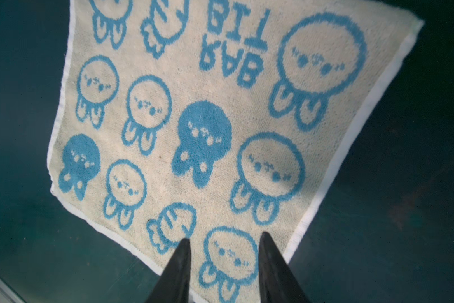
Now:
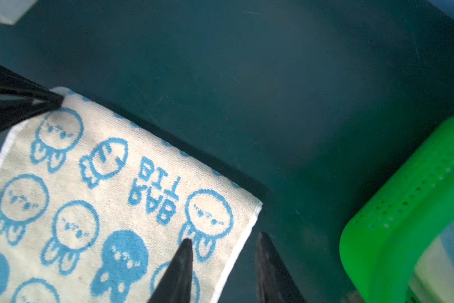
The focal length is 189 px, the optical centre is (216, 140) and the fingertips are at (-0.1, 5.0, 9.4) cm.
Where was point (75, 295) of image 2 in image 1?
[158, 174]
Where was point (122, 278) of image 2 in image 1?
[203, 156]
